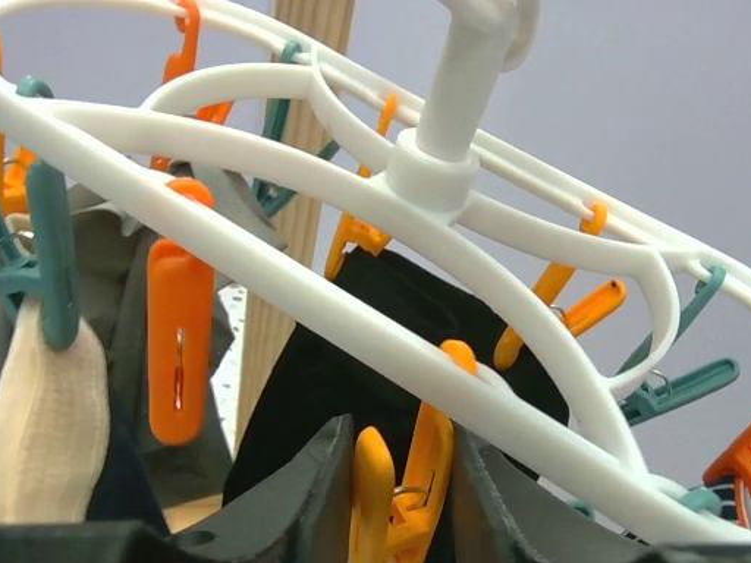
<question>How far is the teal clip at pixel (46, 274) from the end effector fingertips, in cm? Digits only.</question>
<answer>9.8</answer>
<question>Robot self-check: advance 5 centimeters in gripper direction; still short of the orange clip at pixel (179, 277)? Reply YES or NO.</question>
<answer>NO</answer>
<question>Could you work out how far sideways the hand has to go to line up with the orange clip at pixel (179, 277), in cm? Digits only. Count right as positive.</question>
<answer>-5.4</answer>
